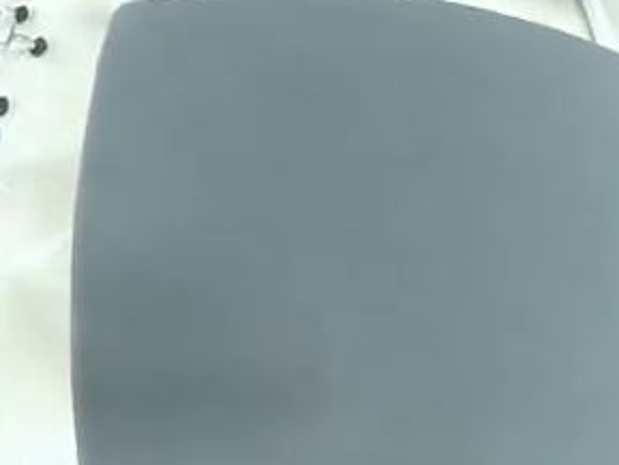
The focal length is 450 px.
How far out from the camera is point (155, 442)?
10.86 inches

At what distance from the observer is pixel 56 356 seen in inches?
39.63

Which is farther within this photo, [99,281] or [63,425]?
[63,425]

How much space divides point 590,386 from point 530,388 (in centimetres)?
6.1

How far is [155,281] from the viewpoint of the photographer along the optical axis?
0.981 ft

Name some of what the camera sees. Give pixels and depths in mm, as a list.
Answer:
- table (390, 245): 313 mm

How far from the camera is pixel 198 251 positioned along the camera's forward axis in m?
0.305

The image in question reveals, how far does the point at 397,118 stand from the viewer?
1.097 feet

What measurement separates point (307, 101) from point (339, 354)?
186 millimetres

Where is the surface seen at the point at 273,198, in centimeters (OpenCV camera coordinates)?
(-2.5, -2.4, 31.6)

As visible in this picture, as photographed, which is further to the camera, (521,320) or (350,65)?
(350,65)

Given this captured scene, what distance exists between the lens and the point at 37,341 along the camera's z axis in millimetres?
1013

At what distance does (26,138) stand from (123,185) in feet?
3.634

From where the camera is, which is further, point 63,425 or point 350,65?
point 63,425

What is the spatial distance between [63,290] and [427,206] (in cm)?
103.2

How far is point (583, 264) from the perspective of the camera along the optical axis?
1.054 ft

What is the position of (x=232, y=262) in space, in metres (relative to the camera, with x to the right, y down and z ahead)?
(-0.052, 0.019, 0.305)

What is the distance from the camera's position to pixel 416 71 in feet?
1.132
